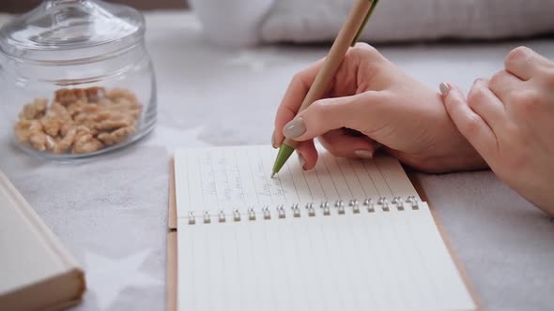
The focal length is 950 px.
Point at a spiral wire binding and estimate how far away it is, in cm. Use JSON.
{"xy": [312, 209], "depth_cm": 54.2}
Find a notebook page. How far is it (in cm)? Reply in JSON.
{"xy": [287, 187], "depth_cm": 56.8}
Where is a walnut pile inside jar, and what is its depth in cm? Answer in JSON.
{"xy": [79, 120], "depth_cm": 62.9}
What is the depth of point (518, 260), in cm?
51.1
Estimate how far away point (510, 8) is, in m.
0.775
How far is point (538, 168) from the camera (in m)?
0.528
